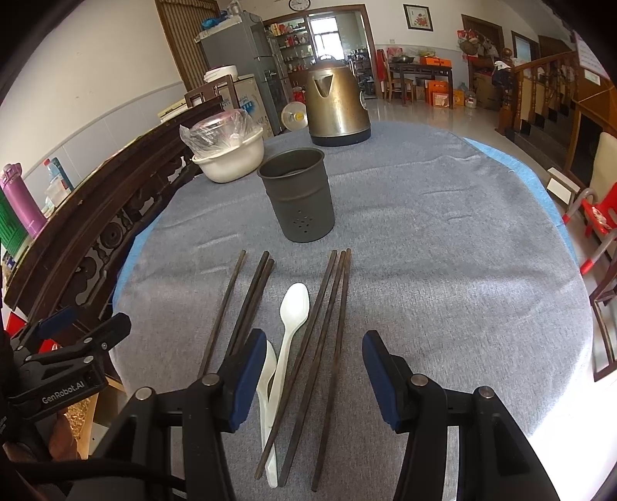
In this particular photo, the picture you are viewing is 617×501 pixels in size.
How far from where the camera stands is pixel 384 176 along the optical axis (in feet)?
1.22

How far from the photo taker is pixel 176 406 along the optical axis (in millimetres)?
63

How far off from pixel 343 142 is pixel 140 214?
0.53 m

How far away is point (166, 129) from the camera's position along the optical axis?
19.35 inches

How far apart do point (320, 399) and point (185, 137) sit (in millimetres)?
553

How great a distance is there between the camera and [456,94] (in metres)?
2.57

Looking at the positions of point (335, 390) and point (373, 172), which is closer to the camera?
point (335, 390)

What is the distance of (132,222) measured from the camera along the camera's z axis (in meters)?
0.45

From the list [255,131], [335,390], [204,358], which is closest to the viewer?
[335,390]

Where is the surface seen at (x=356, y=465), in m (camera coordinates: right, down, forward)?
(0.034, 0.151, 0.136)

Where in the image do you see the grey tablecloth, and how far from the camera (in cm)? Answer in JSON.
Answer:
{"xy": [444, 250], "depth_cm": 24.7}

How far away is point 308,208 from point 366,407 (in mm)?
211

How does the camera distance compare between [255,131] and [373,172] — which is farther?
[255,131]

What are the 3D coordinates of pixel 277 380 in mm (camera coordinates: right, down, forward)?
(-32, 98, 195)

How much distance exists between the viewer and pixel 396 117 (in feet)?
7.86

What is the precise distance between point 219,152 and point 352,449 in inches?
20.80

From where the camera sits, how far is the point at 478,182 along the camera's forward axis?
31.6 centimetres

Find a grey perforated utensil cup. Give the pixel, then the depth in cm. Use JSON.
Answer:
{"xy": [297, 196], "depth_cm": 24.6}

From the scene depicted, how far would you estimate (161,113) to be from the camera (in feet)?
4.09
